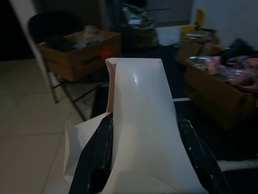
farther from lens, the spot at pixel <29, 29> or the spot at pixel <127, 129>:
the spot at pixel <29, 29>
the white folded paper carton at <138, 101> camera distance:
7.7 cm
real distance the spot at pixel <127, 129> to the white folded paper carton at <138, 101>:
1.5 cm
